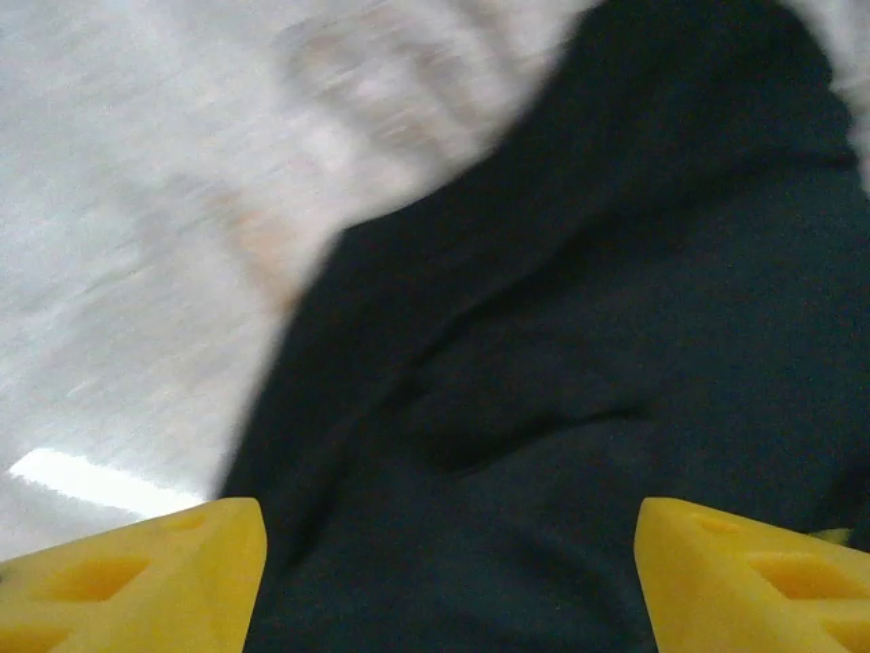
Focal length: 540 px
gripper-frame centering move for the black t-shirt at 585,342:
6.1 centimetres right, 3.7 centimetres down
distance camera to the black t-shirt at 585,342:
23.8 centimetres
